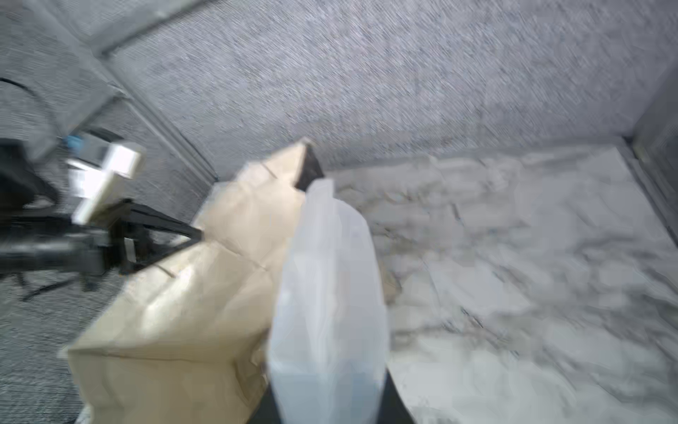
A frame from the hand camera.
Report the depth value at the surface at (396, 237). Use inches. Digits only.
21.6

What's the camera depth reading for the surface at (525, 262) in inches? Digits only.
16.7

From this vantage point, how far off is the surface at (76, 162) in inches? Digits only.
8.6

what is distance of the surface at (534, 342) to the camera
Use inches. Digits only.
14.0

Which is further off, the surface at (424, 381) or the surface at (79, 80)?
surface at (79, 80)

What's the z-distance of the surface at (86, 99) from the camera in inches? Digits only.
24.6

